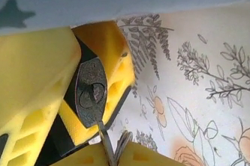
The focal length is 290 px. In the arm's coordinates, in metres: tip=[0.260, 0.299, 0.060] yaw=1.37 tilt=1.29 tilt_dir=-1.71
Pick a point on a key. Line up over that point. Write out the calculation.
Key: at (106, 146)
Going straight down, the gripper lands at: (234, 128)
Error right in the picture ≈ 0.004 m
Error up in the picture ≈ 0.010 m, ignoring height (the point only appears below the landing spot because of the viewpoint)
Picture right, in the arm's axes = (cos(yaw), sin(yaw)) = (cos(1.37), sin(1.37)) = (0.199, 0.980)
Picture up, in the arm's axes = (-sin(yaw), cos(yaw)) = (-0.980, 0.199)
Move = error right × picture right + error up × picture up = 0.004 × (0.199, 0.980) + 0.010 × (-0.980, 0.199) = (-0.009, 0.006) m
Target = tip + move = (0.260, 0.299) + (-0.009, 0.006) = (0.251, 0.305) m
Length of the move = √((-0.009)² + 0.006²) = 0.011 m
Already lined up (within 0.02 m)? 0.011 < 0.02, so yes
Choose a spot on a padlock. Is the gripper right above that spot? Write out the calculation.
Padlock: at (89, 88)
Going straight down, the gripper lands at: (234, 128)
Error right in the picture ≈ -0.024 m
Error up in the picture ≈ 0.011 m
Picture right, in the arm's axes = (cos(yaw), sin(yaw)) = (cos(1.37), sin(1.37)) = (0.199, 0.980)
Picture up, in the arm's axes = (-sin(yaw), cos(yaw)) = (-0.980, 0.199)
Move = error right × picture right + error up × picture up = -0.024 × (0.199, 0.980) + 0.011 × (-0.980, 0.199) = (-0.016, -0.021) m
Target = tip + move = (0.260, 0.299) + (-0.016, -0.021) = (0.244, 0.278) m
Length of the move = √((-0.016)² + (-0.021)²) = 0.026 m
Lined up (within 0.02 m)? 0.026 ≥ 0.02, so no
